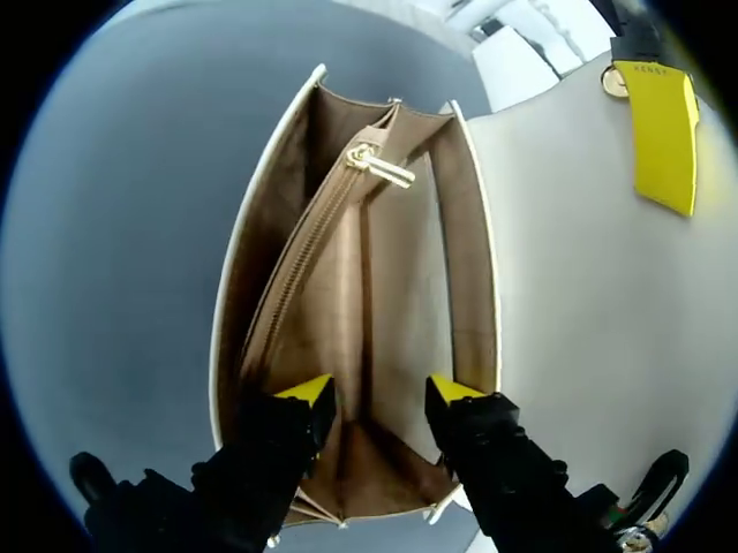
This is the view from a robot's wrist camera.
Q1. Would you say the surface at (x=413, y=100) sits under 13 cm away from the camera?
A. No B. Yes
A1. A. No

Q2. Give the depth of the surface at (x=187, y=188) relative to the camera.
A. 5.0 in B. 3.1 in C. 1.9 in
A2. A. 5.0 in

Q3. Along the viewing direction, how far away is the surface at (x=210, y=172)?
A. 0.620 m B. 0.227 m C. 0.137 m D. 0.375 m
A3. C. 0.137 m

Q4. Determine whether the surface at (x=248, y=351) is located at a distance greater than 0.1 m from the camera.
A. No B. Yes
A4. A. No

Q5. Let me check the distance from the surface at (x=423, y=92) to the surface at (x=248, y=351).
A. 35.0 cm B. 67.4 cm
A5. A. 35.0 cm

